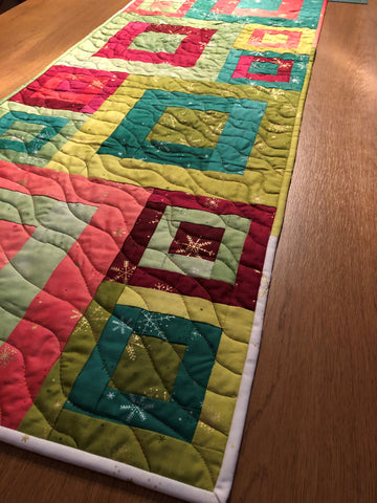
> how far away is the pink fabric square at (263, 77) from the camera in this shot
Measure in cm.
93.4 centimeters
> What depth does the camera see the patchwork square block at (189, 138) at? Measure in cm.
82.9 centimeters
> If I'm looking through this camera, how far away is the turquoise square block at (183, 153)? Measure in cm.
80.9 centimeters
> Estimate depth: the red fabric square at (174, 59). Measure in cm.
98.2 centimeters
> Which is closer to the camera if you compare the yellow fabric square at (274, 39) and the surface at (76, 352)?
The surface at (76, 352)
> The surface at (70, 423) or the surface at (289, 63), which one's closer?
The surface at (70, 423)
